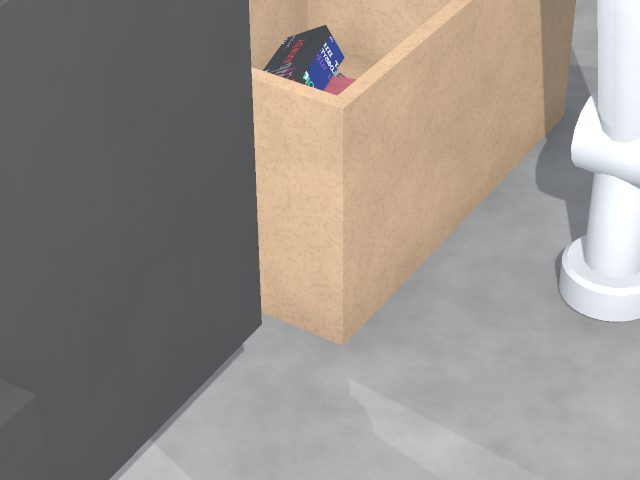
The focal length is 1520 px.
Measured from the camera, the farther of the spot at x=422, y=195 and the spot at x=77, y=252 is the spot at x=422, y=195.
Of the spot at x=522, y=75 and the spot at x=327, y=201, the camera is closer to the spot at x=327, y=201.
From the viewpoint of this photo, the spot at x=566, y=266 is 4 feet away.
